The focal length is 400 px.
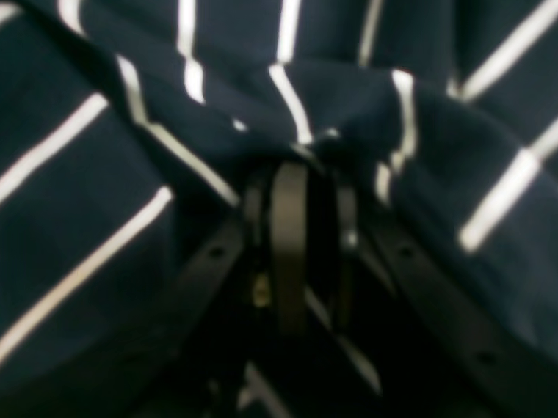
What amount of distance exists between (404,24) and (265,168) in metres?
0.051

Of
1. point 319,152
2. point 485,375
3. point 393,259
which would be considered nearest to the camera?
point 485,375

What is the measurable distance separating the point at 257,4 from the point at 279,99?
25 mm

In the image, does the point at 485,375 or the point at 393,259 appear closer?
the point at 485,375

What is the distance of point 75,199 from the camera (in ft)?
0.373

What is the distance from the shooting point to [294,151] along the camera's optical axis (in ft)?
0.344

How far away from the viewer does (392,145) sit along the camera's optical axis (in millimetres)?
102

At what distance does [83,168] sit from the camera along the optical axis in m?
0.113

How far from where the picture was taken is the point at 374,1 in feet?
0.333

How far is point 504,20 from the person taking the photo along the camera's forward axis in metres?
0.097

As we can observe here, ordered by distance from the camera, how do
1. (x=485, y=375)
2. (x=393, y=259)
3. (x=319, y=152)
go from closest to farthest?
(x=485, y=375), (x=393, y=259), (x=319, y=152)

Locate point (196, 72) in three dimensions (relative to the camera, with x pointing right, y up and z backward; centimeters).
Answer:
(-2.1, 3.5, -10.5)

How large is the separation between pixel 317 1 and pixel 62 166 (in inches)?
3.16

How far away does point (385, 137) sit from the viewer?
0.336 ft

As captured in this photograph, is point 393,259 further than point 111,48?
No

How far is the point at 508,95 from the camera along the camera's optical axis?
99 mm

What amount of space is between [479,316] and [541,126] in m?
0.065

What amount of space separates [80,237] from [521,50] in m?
0.126

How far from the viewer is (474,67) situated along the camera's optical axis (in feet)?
0.327

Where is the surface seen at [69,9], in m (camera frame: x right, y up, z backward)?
(-0.053, 0.051, -0.108)

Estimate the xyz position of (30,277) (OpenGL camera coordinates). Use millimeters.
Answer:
(-67, -19, -116)
